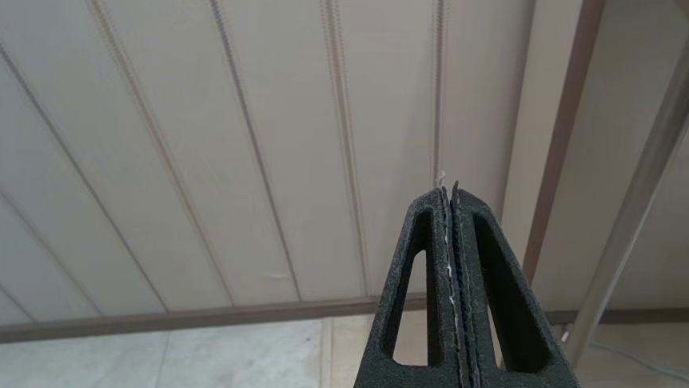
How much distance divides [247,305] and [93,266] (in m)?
0.29

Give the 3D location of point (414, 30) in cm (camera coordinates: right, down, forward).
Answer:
(8.4, -19.2, 61.6)

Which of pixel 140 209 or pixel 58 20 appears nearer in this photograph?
pixel 58 20

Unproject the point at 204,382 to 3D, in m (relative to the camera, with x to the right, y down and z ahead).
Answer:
(-0.255, 0.348, 0.966)

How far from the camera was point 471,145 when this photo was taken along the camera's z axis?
0.73m

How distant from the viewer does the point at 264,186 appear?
82.4 cm

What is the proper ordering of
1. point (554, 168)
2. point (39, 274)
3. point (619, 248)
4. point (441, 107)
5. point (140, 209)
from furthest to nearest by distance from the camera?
1. point (39, 274)
2. point (140, 209)
3. point (441, 107)
4. point (554, 168)
5. point (619, 248)

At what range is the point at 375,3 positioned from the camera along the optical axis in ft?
1.96

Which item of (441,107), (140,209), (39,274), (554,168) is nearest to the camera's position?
(554,168)

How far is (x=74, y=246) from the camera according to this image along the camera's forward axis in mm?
968

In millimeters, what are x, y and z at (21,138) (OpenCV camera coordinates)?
(-452, -76, 788)

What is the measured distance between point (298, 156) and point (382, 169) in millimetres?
125

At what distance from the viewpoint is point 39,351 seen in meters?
1.08

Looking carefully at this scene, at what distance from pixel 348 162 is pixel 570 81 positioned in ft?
1.21

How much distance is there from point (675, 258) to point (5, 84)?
1.02 m

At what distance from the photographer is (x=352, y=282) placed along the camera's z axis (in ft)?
3.29

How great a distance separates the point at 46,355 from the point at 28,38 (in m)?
0.68

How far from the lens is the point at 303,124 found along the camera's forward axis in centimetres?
73.2

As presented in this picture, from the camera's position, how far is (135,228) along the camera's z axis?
918 millimetres

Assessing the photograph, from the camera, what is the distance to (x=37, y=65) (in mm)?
694

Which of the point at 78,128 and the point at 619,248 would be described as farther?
the point at 78,128

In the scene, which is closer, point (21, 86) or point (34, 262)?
point (21, 86)
